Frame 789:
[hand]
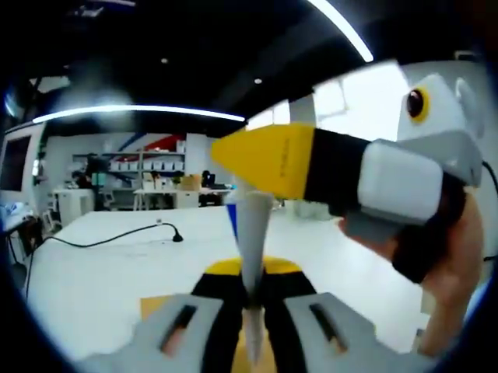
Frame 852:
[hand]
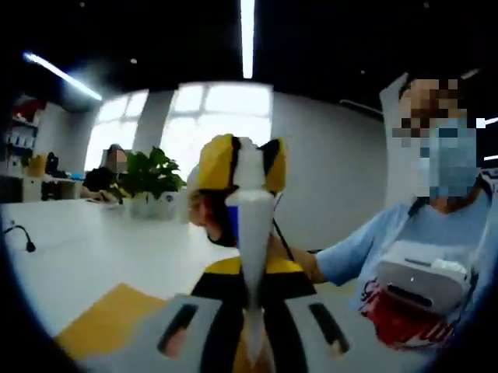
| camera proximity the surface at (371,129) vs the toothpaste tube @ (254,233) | The toothpaste tube @ (254,233) |
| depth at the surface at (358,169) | 7.7 ft |
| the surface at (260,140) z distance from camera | 7.8 ft |
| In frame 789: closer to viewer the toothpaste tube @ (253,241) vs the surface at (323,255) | The toothpaste tube @ (253,241) |
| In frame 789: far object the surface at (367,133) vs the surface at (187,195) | The surface at (187,195) |
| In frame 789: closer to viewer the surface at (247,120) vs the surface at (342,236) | The surface at (342,236) |
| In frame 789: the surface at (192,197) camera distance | 8.9 ft |
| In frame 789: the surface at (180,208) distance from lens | 8.5 ft |
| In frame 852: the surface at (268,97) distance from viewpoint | 7.9 ft |
